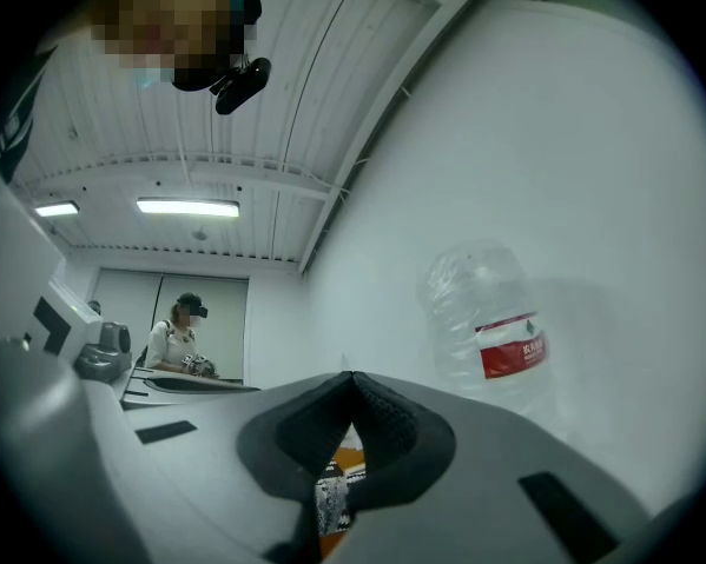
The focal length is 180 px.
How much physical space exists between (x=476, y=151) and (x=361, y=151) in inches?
47.45

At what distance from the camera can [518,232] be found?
16.64 inches

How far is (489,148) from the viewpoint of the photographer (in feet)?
1.58

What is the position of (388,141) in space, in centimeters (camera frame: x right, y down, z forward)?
(26.4, -108.0, 114.9)

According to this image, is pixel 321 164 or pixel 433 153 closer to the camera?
pixel 433 153

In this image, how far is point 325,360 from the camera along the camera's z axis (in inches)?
77.42

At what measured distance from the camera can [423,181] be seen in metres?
0.82

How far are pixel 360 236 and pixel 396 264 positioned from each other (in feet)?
1.89

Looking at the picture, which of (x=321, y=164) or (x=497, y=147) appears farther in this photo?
(x=321, y=164)

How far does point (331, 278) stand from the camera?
201.5cm

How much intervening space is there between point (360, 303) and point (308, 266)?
2189 mm

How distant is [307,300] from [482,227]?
9.806ft

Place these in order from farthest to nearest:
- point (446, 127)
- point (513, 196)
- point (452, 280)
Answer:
point (446, 127) > point (513, 196) > point (452, 280)

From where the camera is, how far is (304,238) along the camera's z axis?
2.74 m

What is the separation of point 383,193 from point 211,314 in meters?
3.21

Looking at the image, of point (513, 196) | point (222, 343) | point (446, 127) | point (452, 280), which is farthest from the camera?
point (222, 343)

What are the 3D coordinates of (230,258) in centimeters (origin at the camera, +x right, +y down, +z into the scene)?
(-223.1, -43.4, 288.1)

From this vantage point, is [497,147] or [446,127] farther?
[446,127]

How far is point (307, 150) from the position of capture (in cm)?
144.3

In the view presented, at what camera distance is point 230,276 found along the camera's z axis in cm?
288.5

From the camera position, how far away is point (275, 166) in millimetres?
1547

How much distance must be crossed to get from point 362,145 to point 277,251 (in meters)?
2.27

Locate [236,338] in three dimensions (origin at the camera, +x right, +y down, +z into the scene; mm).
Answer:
(-1952, 936, 2606)
